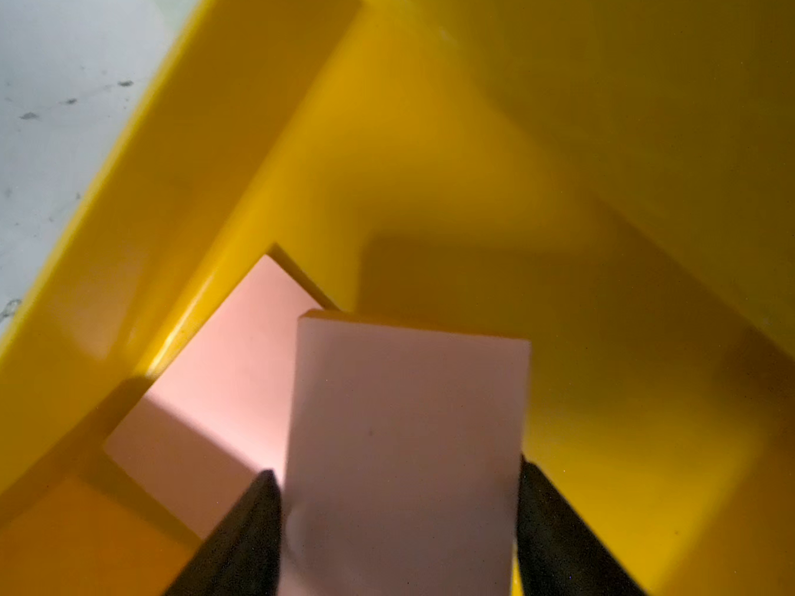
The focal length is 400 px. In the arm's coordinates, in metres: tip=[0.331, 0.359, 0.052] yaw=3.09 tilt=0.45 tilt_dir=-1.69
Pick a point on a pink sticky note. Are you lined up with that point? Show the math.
Pink sticky note: at (202, 432)
Where the gripper would land: (389, 483)
Offset right in the picture ≈ -0.059 m
Offset up in the picture ≈ -0.003 m
Picture right, in the arm's axes = (cos(yaw), sin(yaw)) = (cos(3.09), sin(3.09)) = (-0.999, 0.052)
Picture up, in the arm's axes = (-sin(yaw), cos(yaw)) = (-0.052, -0.999)
Move = offset right × picture right + offset up × picture up = -0.059 × (-0.999, 0.052) + (-0.003) × (-0.052, -0.999) = (0.059, 0.000) m
Goal = tip + move = (0.331, 0.359) + (0.059, 0.000) = (0.390, 0.359) m
Length of the move = √(0.059² + 0.000²) = 0.059 m
Lined up (within 0.02 m)? 0.059 ≥ 0.02, so no
